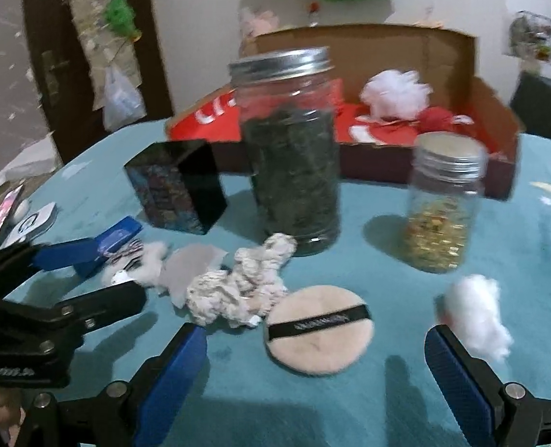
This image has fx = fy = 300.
From the lens, the surface at (318, 8) is about 1052 millimetres away.
From the viewpoint of this photo, the surface at (524, 391) is 51 millimetres away.
From the viewpoint of this photo, the surface at (540, 216) is 182 millimetres away.
